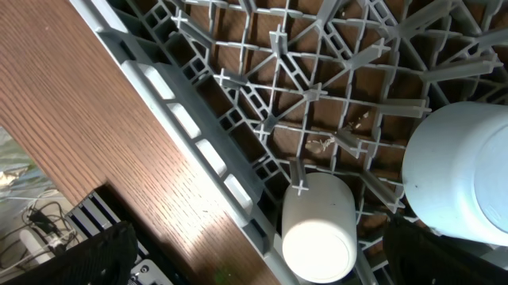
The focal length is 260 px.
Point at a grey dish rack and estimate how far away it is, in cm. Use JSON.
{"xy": [154, 23], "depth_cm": 27.7}
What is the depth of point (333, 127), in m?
0.282
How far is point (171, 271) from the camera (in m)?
0.327
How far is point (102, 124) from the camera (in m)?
0.320
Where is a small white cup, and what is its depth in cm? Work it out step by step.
Pixel: (318, 212)
Opposite edges: (282, 229), (355, 226)
Size in the image = √((355 - 282)² + (229 - 226)²) = 73 px
Actual size ≈ 6.0 cm
Distance = focal length × actual size / size in the image = 260 × 6.0 / 73 = 21.4 cm
